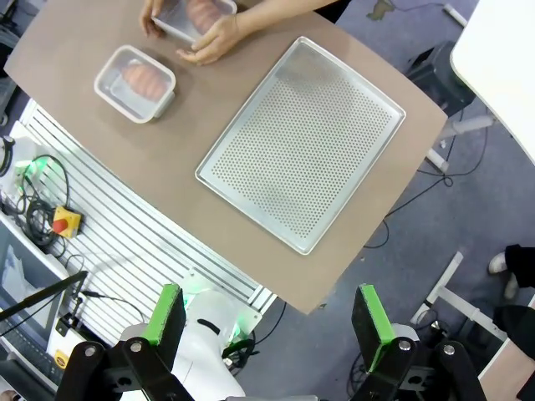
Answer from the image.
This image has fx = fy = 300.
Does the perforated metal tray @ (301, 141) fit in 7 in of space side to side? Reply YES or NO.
NO
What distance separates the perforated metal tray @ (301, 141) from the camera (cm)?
I'd say 65 cm.
